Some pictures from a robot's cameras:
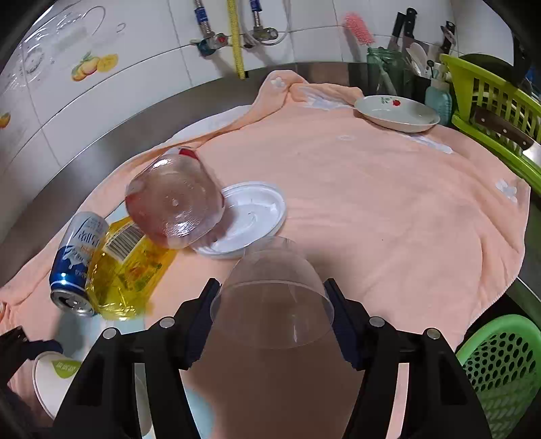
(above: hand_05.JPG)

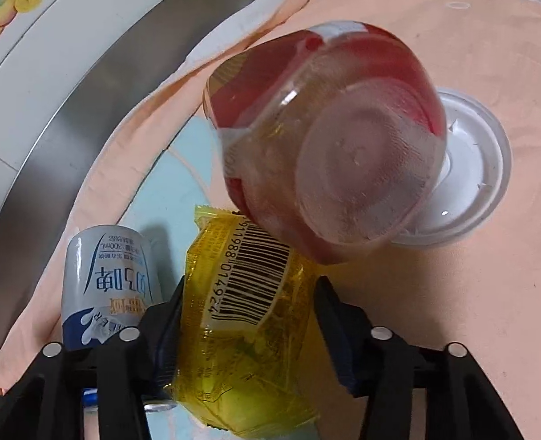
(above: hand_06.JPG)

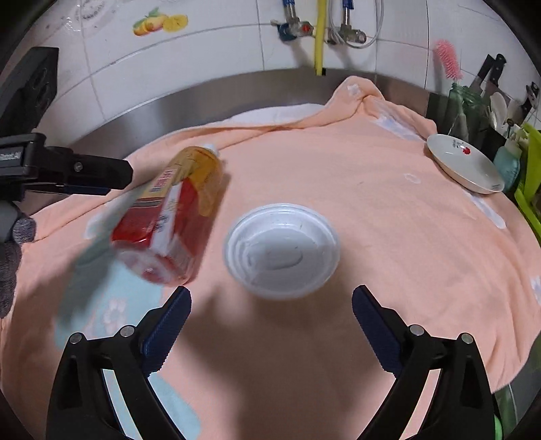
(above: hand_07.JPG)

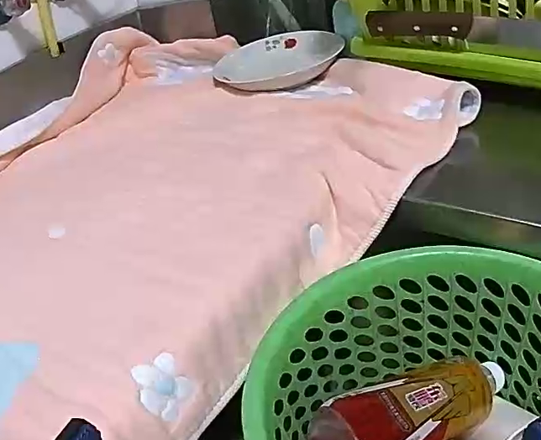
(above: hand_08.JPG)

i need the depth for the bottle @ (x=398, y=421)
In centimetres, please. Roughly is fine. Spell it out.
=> thirty-two centimetres
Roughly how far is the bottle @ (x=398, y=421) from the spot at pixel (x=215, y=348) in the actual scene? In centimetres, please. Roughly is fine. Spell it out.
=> thirteen centimetres
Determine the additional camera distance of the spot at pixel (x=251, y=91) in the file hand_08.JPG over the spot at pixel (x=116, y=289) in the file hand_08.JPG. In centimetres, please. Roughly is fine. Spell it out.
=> twenty-nine centimetres
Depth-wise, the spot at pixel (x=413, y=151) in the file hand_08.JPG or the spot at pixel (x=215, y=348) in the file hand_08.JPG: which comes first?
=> the spot at pixel (x=215, y=348) in the file hand_08.JPG
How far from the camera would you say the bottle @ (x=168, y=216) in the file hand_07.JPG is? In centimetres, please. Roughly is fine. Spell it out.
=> fourteen centimetres
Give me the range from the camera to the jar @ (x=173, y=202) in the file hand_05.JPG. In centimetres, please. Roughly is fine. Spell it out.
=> thirteen centimetres
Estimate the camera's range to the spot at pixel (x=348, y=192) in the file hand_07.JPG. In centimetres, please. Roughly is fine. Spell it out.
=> twenty-three centimetres
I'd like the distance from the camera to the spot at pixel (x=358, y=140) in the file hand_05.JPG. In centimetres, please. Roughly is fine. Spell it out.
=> twenty-seven centimetres
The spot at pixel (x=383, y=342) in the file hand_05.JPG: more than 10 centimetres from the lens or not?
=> no
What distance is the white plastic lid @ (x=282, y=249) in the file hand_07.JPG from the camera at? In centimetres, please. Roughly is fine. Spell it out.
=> eighteen centimetres
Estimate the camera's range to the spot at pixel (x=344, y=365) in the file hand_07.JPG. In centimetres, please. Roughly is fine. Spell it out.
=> eleven centimetres
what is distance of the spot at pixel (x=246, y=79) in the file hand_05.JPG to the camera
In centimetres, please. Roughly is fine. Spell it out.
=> forty centimetres
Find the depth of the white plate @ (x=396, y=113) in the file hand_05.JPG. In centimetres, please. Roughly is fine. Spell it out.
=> thirty-two centimetres
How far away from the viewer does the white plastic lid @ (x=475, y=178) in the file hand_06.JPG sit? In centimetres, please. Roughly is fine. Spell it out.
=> eleven centimetres
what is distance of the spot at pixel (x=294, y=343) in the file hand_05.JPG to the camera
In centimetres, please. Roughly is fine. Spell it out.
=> ten centimetres
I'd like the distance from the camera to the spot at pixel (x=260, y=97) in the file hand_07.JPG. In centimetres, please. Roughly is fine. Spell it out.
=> thirty-five centimetres
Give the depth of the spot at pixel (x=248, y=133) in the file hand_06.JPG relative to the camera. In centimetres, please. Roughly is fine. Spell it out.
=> six centimetres
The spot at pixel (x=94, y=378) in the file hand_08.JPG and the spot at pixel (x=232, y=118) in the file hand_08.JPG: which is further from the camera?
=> the spot at pixel (x=232, y=118) in the file hand_08.JPG
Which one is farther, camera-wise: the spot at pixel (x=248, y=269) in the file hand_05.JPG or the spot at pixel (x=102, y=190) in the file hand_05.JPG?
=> the spot at pixel (x=102, y=190) in the file hand_05.JPG
